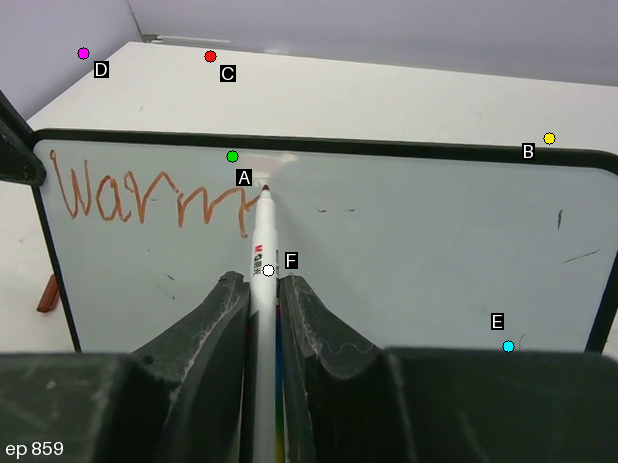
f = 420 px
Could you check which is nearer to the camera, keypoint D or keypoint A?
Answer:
keypoint A
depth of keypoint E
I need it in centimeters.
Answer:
roughly 19.6 cm
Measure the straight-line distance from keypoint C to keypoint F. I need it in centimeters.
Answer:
roughly 67.0 cm
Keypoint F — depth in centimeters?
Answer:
roughly 13.8 cm
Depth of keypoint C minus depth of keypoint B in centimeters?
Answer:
roughly 23.2 cm
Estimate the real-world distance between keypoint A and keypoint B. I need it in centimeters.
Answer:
roughly 41.6 cm
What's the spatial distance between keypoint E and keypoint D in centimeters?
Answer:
roughly 82.5 cm
